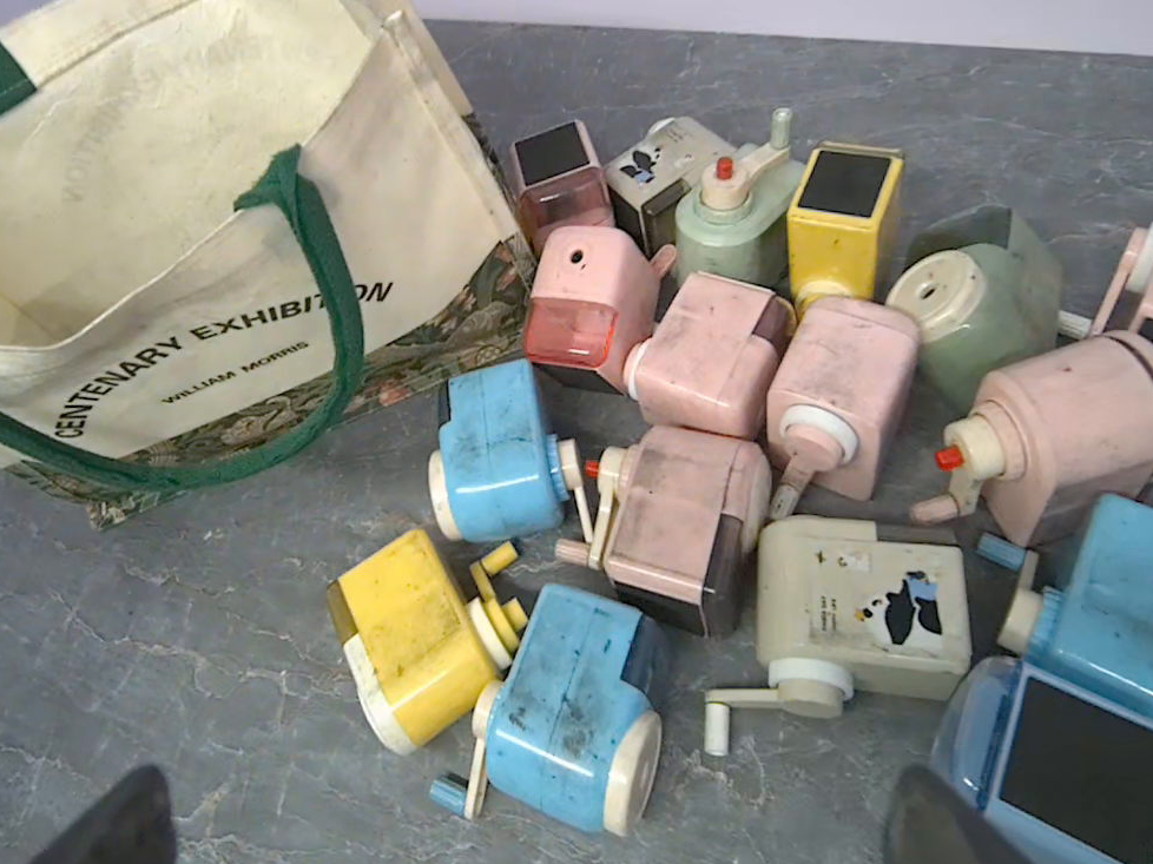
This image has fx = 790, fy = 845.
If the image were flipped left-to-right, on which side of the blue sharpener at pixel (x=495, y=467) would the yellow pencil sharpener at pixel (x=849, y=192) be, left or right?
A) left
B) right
A

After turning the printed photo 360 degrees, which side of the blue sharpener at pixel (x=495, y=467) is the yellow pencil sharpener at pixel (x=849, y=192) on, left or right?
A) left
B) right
B

